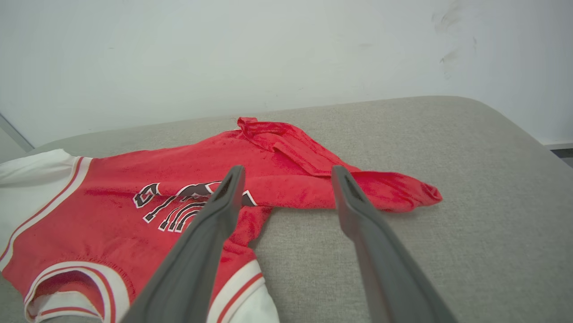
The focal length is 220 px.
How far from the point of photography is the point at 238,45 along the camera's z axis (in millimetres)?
545

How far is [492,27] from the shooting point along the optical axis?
47.3cm

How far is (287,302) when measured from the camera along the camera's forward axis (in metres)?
0.187

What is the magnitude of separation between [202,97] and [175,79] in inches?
3.27

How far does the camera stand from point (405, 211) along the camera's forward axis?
22.3 cm

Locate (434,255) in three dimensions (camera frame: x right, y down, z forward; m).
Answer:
(0.137, 0.088, 0.195)

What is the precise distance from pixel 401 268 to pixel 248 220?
0.187 m

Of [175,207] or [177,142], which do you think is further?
[177,142]

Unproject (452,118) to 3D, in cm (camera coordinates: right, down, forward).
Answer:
(27.7, -6.6, 35.4)

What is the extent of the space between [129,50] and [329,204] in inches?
26.12

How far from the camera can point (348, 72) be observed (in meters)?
0.566

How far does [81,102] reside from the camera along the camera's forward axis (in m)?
0.679

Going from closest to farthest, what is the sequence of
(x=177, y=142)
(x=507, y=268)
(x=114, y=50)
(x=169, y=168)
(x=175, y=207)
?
1. (x=507, y=268)
2. (x=175, y=207)
3. (x=169, y=168)
4. (x=177, y=142)
5. (x=114, y=50)

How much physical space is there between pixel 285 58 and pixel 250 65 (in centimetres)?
9.5

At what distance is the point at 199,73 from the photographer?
59.6 centimetres

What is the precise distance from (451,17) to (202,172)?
61.5 centimetres

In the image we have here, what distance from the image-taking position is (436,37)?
0.499 metres

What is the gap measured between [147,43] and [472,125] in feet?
2.393

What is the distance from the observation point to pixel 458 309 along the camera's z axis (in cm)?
16.5

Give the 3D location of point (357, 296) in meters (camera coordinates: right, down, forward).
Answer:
(0.061, 0.118, 0.184)

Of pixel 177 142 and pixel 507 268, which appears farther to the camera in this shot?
pixel 177 142

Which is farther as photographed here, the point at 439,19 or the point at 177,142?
the point at 439,19

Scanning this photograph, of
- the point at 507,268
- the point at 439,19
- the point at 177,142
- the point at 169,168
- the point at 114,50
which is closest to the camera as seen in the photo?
the point at 507,268
